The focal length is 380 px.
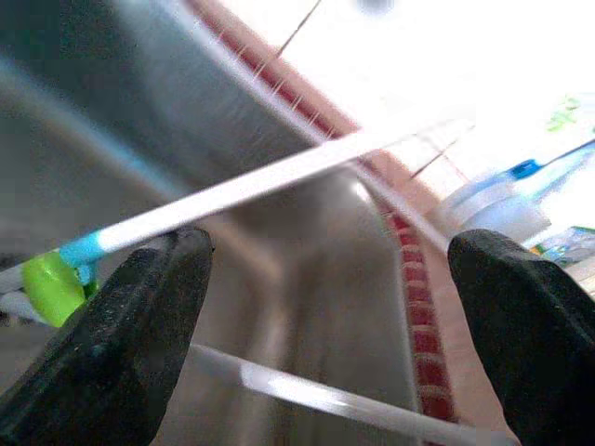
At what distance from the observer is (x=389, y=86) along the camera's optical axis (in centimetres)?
36.0

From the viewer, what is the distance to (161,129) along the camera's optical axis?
31.0cm

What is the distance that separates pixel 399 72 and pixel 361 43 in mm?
45

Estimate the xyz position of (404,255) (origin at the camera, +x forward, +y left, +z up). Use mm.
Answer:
(282, -83, -29)

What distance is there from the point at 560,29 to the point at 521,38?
30 millimetres

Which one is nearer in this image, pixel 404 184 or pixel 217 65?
pixel 217 65

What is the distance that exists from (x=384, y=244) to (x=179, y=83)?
20.1cm

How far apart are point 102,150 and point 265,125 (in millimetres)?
144

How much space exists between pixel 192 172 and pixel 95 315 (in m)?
0.281

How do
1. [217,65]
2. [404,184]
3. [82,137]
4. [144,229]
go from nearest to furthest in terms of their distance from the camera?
1. [144,229]
2. [217,65]
3. [82,137]
4. [404,184]

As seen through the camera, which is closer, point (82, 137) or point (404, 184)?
point (82, 137)

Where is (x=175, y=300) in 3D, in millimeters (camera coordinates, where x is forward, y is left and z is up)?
(76, 25, -17)

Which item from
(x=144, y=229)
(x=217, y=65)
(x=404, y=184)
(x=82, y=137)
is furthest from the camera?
(x=404, y=184)

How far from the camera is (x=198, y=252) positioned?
0.089m

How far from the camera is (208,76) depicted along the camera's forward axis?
280mm

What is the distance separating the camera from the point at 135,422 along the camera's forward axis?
0.063 m

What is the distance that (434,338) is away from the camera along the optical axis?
0.227 m

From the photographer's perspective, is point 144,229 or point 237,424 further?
point 237,424

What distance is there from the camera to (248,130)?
300 millimetres

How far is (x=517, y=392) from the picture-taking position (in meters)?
0.072

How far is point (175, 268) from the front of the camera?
0.248 ft

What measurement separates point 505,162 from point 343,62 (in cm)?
17.0

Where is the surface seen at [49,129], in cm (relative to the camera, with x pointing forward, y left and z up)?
(30.4, 20.2, 7.2)
